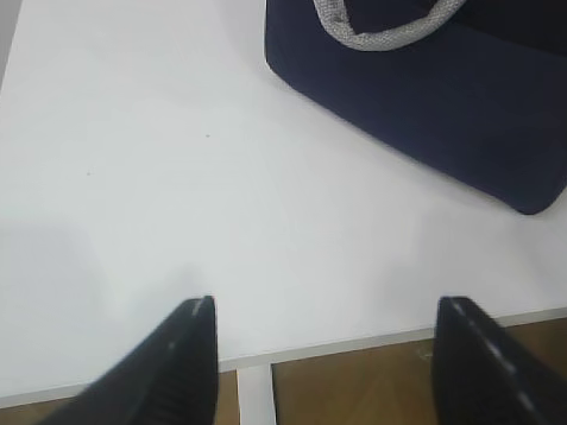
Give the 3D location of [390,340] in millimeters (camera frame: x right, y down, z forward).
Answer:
(58, 69, 317)

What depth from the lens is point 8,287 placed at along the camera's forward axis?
1.143 ft

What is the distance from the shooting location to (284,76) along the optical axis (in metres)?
0.413

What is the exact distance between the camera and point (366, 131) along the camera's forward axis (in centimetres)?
38.5

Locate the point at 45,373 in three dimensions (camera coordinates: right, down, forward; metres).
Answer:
(-0.123, 0.083, 0.318)

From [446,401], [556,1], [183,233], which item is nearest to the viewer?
[446,401]

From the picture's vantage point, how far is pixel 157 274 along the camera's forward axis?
34.5 centimetres

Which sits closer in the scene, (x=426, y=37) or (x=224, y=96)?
(x=426, y=37)

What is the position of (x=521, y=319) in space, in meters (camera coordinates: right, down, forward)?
(0.129, 0.058, 0.316)

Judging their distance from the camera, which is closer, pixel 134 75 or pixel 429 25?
pixel 429 25

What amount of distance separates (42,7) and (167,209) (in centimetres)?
24.8

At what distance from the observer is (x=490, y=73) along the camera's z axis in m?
0.296

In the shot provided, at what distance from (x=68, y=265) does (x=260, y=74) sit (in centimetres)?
19.1

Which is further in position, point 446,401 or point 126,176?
point 126,176

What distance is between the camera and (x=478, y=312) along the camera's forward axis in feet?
0.349

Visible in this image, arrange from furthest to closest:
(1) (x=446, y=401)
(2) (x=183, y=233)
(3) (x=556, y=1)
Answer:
(2) (x=183, y=233) → (3) (x=556, y=1) → (1) (x=446, y=401)

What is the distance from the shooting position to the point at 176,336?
100 mm

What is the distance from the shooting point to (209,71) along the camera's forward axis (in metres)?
0.441

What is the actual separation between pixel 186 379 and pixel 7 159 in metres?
0.355

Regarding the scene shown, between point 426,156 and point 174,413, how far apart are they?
297 mm

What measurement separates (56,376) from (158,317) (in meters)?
0.057

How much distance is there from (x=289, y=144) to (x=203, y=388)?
29.6 centimetres

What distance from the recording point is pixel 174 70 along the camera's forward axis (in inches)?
17.46
